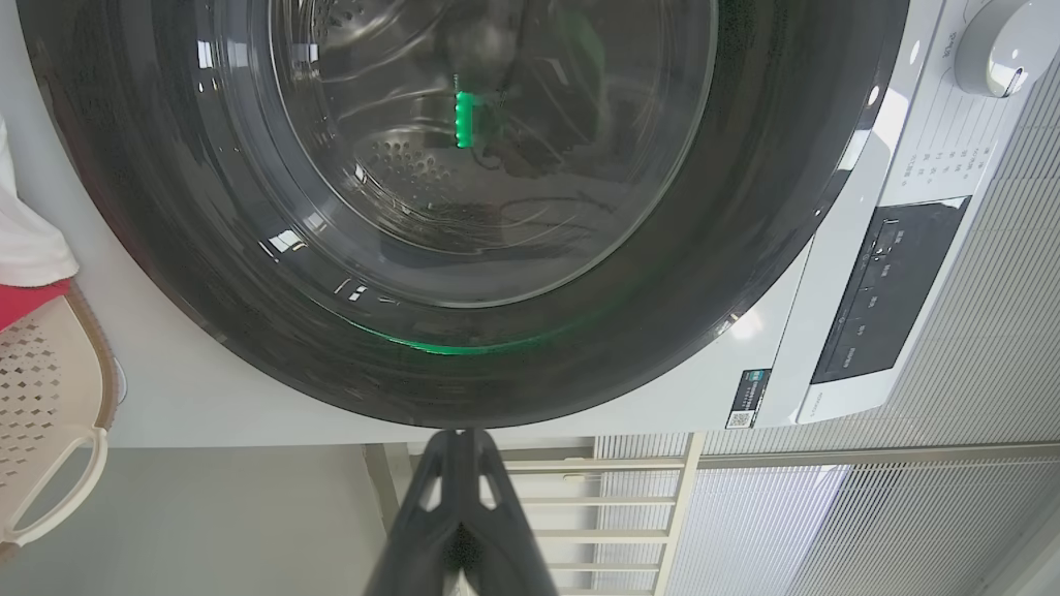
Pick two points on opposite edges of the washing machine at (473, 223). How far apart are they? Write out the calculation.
True size ≈ 61.5 cm
Edge pixels: (107, 223), (968, 223)
Size in the image = 968 - 107 = 861 px
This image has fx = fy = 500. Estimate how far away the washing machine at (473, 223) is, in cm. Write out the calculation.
Distance from the camera = focal length × true size / size in the image = 500 × 61.5 / 861 = 35.7 cm
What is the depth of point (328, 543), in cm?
128.3
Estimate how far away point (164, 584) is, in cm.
68.0
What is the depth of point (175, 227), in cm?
33.2
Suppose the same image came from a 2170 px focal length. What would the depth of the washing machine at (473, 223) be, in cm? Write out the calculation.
Distance from the camera = focal length × true size / size in the image = 2170 × 61.5 / 861 = 155.0 cm
